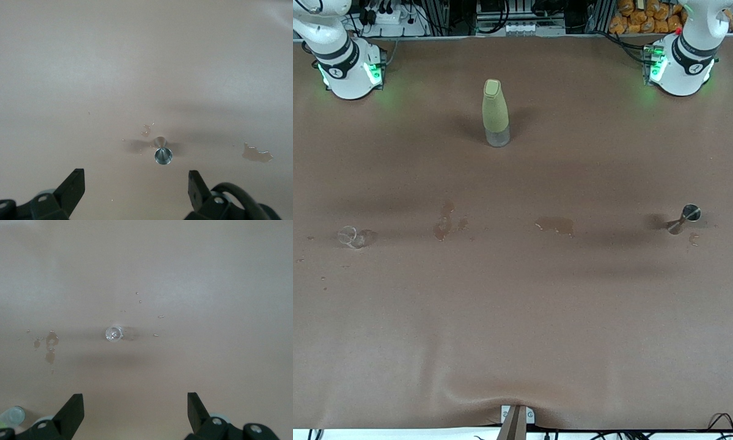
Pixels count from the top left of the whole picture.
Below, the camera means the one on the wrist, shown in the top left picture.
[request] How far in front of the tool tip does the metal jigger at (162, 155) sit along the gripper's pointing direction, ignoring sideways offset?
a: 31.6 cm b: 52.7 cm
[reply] a: 31.6 cm
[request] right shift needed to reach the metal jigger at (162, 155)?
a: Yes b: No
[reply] a: Yes
